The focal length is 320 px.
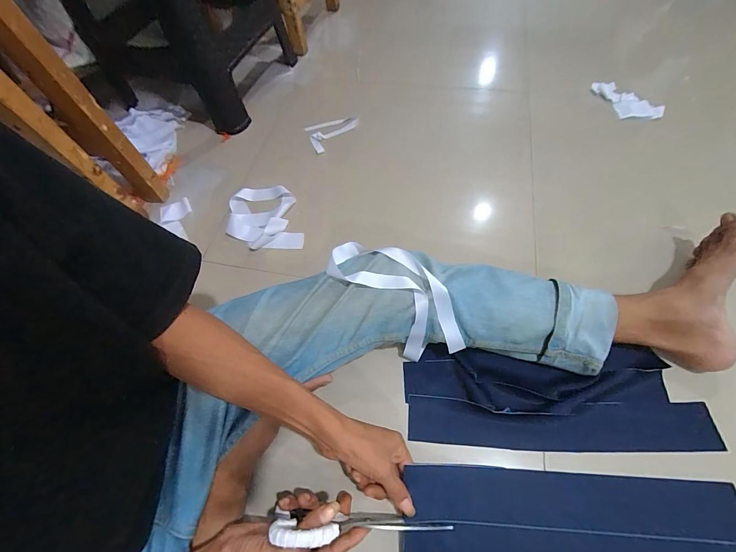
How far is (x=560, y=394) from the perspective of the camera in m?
0.440

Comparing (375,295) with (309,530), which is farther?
(375,295)

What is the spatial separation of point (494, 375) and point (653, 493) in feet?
0.722

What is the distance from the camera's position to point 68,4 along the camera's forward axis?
0.721m

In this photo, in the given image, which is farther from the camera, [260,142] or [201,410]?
[260,142]

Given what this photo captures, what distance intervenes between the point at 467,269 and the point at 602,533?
34.9cm

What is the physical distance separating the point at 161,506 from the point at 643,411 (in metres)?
0.603

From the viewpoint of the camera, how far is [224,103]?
0.796 meters

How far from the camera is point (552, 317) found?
443 mm

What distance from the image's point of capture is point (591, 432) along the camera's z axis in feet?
1.390

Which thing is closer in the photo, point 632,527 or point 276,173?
point 632,527

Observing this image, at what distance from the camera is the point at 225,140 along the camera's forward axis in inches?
32.57

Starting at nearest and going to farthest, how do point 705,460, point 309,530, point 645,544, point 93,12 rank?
1. point 309,530
2. point 645,544
3. point 705,460
4. point 93,12

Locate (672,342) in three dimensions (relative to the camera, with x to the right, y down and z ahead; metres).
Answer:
(0.424, 0.092, 0.450)

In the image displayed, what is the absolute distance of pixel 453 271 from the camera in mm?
446

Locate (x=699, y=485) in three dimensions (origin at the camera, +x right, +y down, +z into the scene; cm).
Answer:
(41.0, 25.9, 39.9)

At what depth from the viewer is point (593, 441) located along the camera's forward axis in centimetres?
41.9

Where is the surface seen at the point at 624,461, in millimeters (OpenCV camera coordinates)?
(326, 236, 411)

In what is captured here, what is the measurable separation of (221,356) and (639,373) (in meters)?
0.551

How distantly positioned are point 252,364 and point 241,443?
12.1cm

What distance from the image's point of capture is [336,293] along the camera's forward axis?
1.388ft

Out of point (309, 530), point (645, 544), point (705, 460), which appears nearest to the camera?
point (309, 530)

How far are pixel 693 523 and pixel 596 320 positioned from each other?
24.9cm
